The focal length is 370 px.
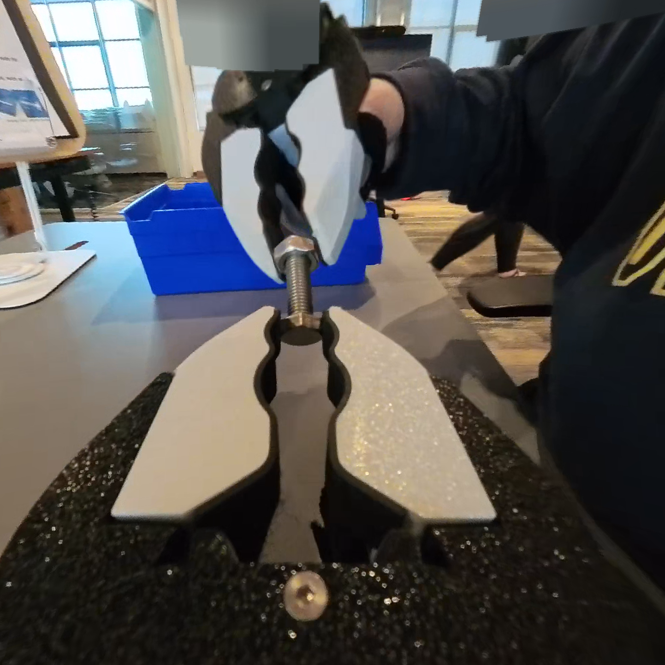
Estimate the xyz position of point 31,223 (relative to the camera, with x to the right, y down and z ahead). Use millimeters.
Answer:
(-2704, -969, 3092)

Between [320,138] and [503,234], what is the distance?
247.8 centimetres

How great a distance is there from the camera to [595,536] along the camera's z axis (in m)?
0.196

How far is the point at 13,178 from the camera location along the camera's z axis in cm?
194.7

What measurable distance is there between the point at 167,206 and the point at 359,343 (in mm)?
552

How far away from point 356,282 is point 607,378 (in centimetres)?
32.4

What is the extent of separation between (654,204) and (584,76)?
0.120 m

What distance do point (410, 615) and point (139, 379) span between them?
0.990ft

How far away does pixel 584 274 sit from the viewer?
24.3 cm

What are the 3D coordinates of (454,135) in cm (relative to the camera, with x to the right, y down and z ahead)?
(9.0, -15.1, 29.6)

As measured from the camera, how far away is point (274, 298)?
0.442m

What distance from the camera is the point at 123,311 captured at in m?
0.405

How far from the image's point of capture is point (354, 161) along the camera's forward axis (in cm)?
15.5

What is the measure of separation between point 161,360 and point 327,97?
0.830 ft

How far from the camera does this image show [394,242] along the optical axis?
653 millimetres

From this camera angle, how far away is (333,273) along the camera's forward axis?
46.7 centimetres

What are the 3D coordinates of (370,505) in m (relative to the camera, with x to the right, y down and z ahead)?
(0.006, 0.032, 0.068)

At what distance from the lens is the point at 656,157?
21.1cm
